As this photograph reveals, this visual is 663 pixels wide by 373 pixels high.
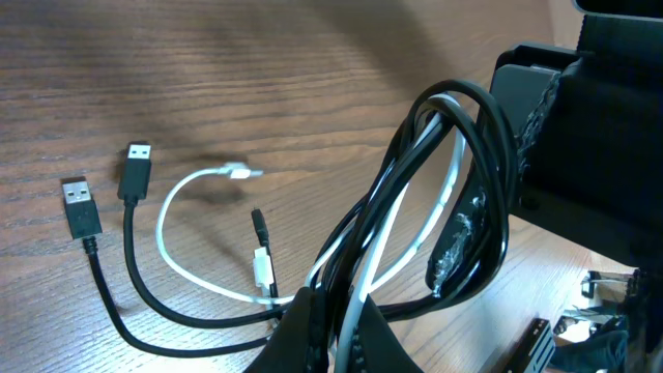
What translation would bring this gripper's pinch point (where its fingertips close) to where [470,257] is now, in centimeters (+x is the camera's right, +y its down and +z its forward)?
(4.0, -1.4, 0.1)

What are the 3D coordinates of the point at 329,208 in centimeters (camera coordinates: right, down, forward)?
(-0.4, 2.1, 32.3)

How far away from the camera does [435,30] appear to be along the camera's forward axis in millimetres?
458

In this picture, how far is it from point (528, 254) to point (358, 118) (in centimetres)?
45.9

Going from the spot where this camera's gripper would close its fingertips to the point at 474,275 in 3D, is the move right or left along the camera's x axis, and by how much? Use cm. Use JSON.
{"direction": "right", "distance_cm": 4.1}

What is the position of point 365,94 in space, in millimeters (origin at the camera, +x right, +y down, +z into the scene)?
(34, -99, 363)

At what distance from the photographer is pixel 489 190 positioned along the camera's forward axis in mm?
90

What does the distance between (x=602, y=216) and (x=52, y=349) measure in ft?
0.92

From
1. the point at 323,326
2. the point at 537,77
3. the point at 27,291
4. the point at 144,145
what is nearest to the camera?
the point at 323,326

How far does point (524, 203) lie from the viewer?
0.461 ft

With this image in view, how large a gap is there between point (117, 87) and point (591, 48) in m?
0.25

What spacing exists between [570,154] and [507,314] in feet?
1.68

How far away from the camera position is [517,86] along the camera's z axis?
0.11 metres

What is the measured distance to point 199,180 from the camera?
0.812ft

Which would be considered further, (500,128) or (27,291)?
(27,291)

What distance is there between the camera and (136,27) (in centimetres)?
22.6

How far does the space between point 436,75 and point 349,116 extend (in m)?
0.18

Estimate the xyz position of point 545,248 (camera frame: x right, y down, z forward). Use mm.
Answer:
(419, 121, 661)

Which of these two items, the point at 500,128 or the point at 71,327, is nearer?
the point at 500,128

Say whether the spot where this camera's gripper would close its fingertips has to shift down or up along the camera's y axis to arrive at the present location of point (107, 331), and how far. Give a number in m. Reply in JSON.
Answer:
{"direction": "down", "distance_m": 0.056}

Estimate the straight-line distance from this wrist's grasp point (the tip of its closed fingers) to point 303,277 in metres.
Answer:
0.21

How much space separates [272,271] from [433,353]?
0.26 m

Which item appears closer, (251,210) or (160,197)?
(160,197)

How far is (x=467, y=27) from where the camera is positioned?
1.688 ft

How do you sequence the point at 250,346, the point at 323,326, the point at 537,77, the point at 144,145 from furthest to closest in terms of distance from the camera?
the point at 250,346, the point at 144,145, the point at 537,77, the point at 323,326

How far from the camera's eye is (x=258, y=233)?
26.9 cm

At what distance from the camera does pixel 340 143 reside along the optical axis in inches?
13.25
